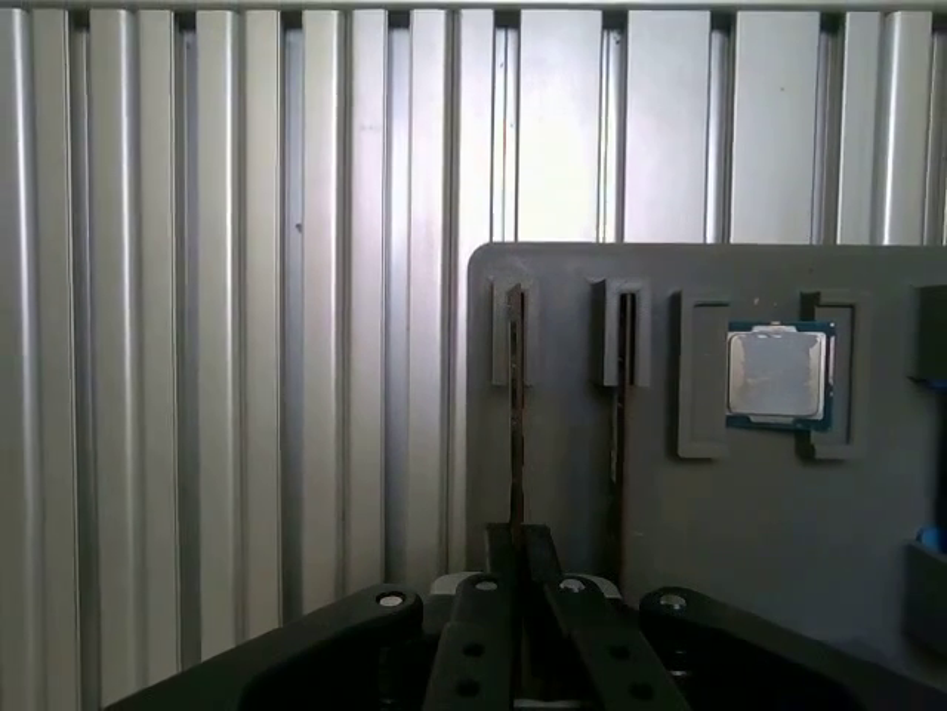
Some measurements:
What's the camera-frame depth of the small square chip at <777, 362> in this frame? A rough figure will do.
About 8 in.

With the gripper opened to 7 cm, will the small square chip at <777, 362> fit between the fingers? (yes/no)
Yes

